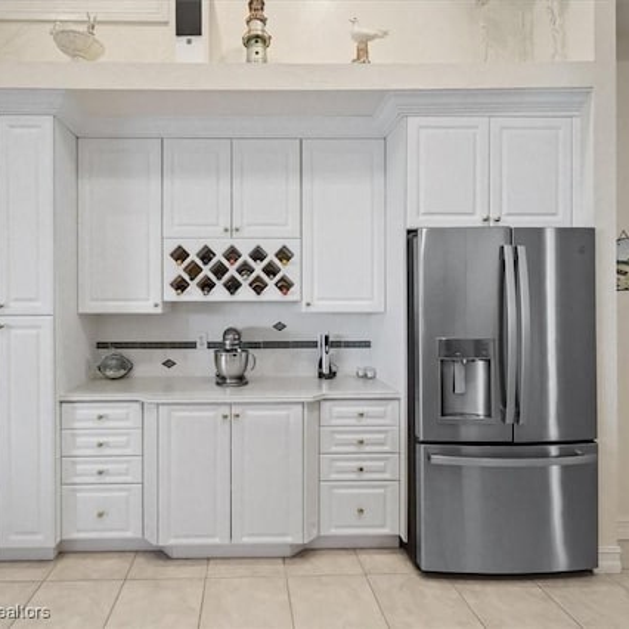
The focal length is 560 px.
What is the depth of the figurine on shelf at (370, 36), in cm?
305.3
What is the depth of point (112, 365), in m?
3.492
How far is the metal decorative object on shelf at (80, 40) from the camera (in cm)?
292.3
